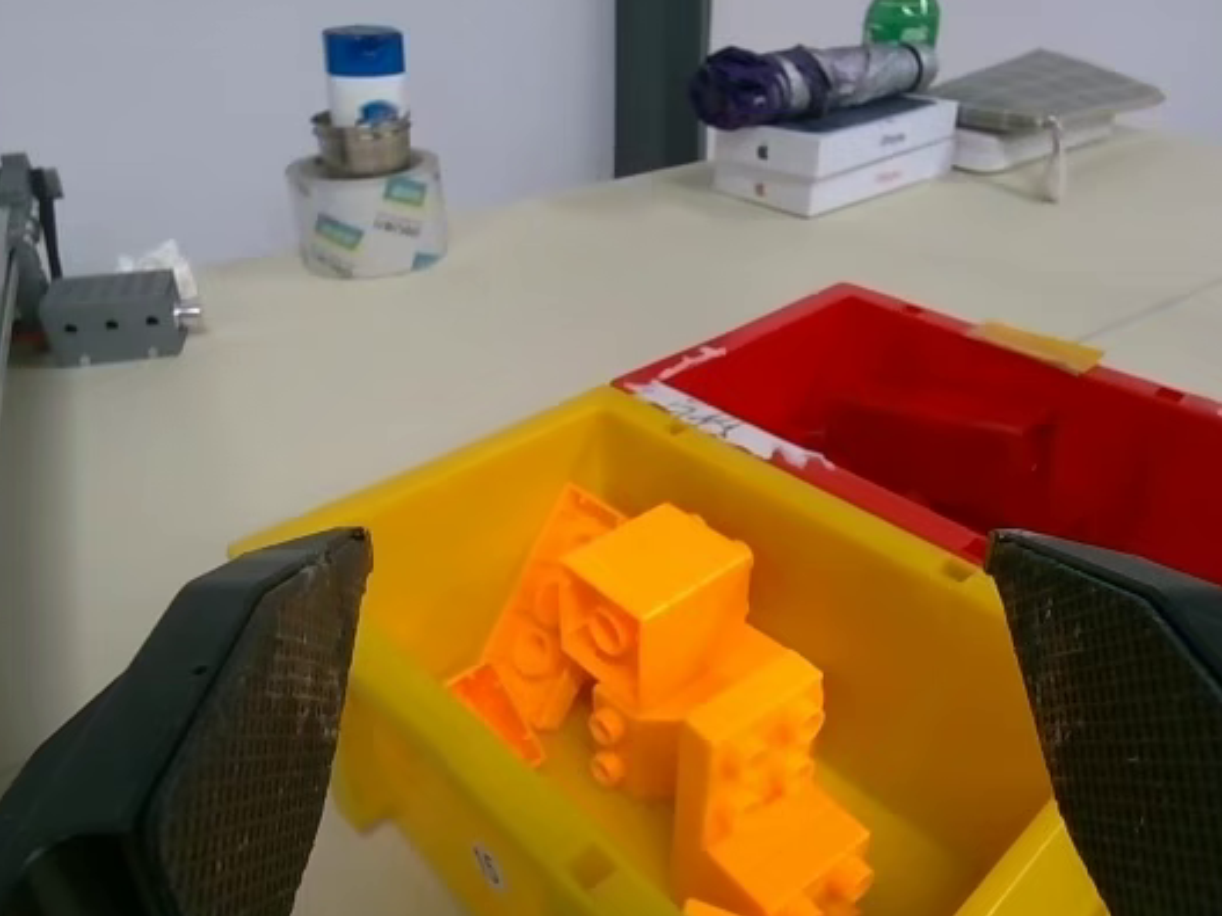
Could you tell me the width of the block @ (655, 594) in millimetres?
46 millimeters.
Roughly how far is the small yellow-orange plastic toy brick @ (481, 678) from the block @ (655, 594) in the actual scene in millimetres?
60 millimeters.
